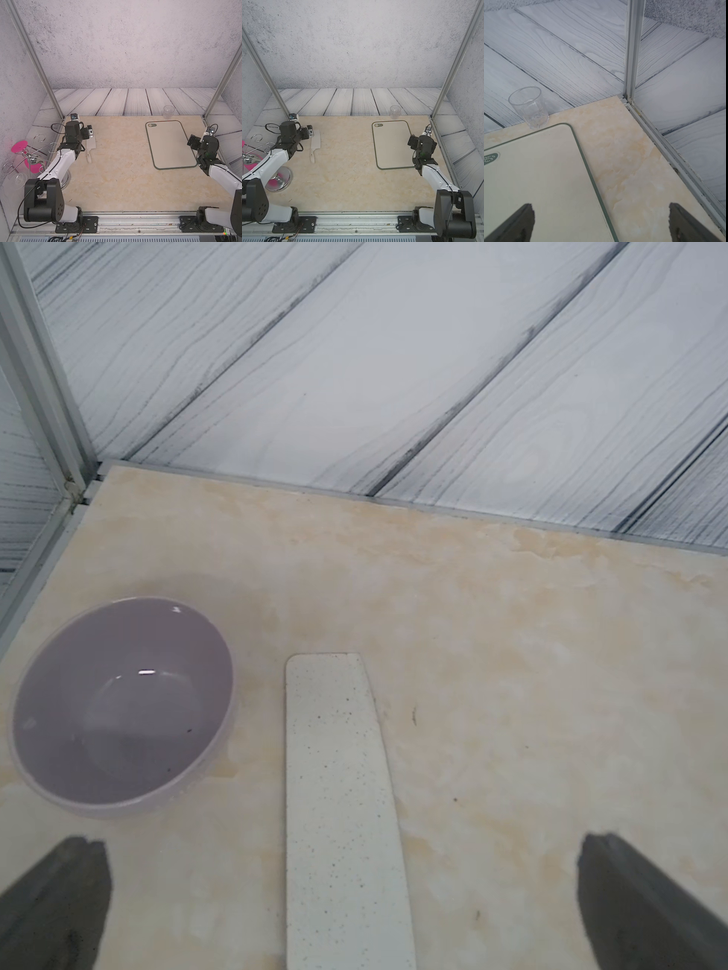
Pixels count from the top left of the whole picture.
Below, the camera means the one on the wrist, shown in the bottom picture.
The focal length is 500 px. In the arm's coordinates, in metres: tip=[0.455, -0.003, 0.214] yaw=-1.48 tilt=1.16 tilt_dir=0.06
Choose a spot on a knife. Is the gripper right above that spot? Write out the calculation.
Knife: pixel (336, 790)
Going straight down, the gripper lands at: (285, 930)
Error right in the picture ~ 0.028 m
Error up in the picture ~ 0.063 m
Picture right, in the arm's axes = (cos(yaw), sin(yaw)) = (cos(-1.48), sin(-1.48)) = (0.091, -0.996)
Picture up, in the arm's axes = (-sin(yaw), cos(yaw)) = (0.996, 0.091)
Move = error right * picture right + error up * picture up = 0.028 * (0.091, -0.996) + 0.063 * (0.996, 0.091) = (0.065, -0.022) m
New position = tip + move = (0.455, -0.003) + (0.065, -0.022) = (0.520, -0.025) m
Length of the move = sqrt(0.065**2 + (-0.022)**2) = 0.069 m
Lined up (within 0.02 m)? 0.069 >= 0.02, so no
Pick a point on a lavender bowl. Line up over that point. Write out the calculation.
Lavender bowl: pixel (125, 704)
Going straight down, the gripper lands at: (285, 930)
Error right in the picture ~ -0.103 m
Error up in the picture ~ 0.106 m
Picture right, in the arm's axes = (cos(yaw), sin(yaw)) = (cos(-1.48), sin(-1.48)) = (0.091, -0.996)
Picture up, in the arm's axes = (-sin(yaw), cos(yaw)) = (0.996, 0.091)
Move = error right * picture right + error up * picture up = -0.103 * (0.091, -0.996) + 0.106 * (0.996, 0.091) = (0.096, 0.112) m
New position = tip + move = (0.455, -0.003) + (0.096, 0.112) = (0.551, 0.109) m
Length of the move = sqrt(0.096**2 + 0.112**2) = 0.148 m
Lined up before the move (within 0.02 m)? 0.148 >= 0.02, so no
